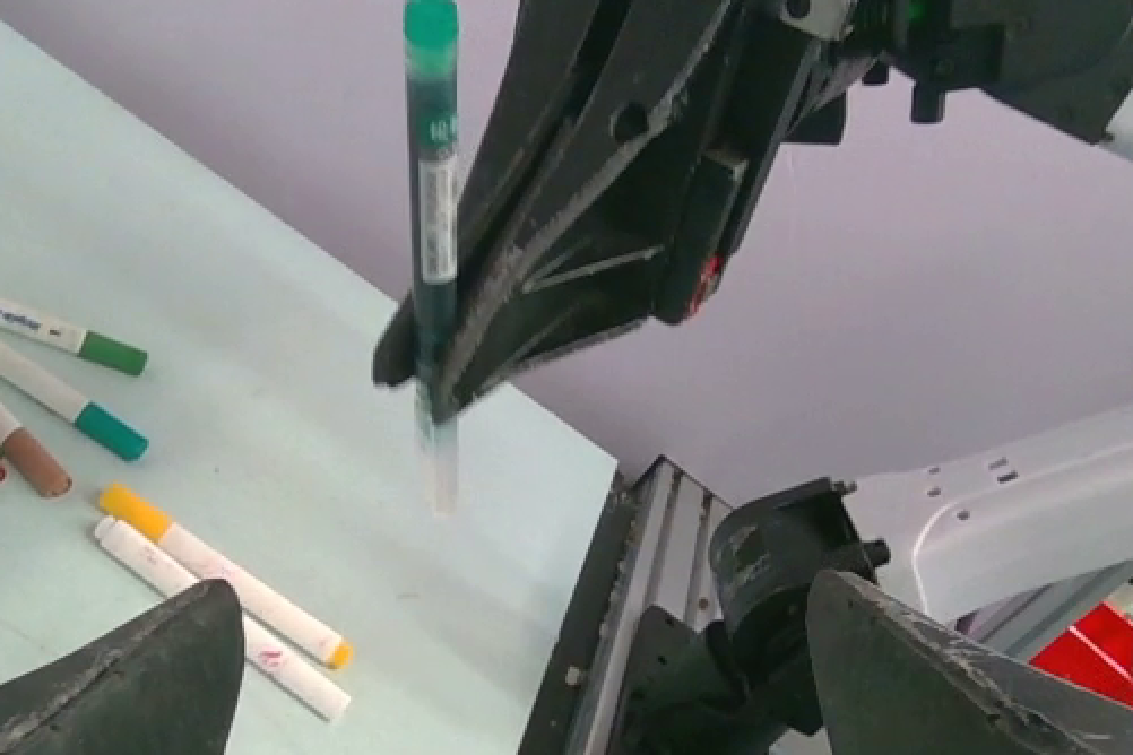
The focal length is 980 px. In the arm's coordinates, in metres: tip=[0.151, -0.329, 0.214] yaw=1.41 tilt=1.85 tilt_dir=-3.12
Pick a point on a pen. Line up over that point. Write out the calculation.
Pen: pixel (433, 136)
Spot straight below the gripper: below the image
Gap right in the image ≈ -0.043 m
Gap up in the image ≈ 0.071 m
Image right, in the arm's axes = (cos(yaw), sin(yaw)) = (cos(1.41), sin(1.41)) = (0.160, 0.987)
Image up, in the arm's axes = (-sin(yaw), cos(yaw)) = (-0.987, 0.160)
Move = gap right × image right + gap up × image up = -0.043 × (0.160, 0.987) + 0.071 × (-0.987, 0.160) = (-0.077, -0.031) m
Target = tip + move = (0.151, -0.329) + (-0.077, -0.031) = (0.074, -0.360) m
Length of the move = √((-0.077)² + (-0.031)²) = 0.083 m
Lined up already (within 0.02 m)? 0.083 ≥ 0.02, so no
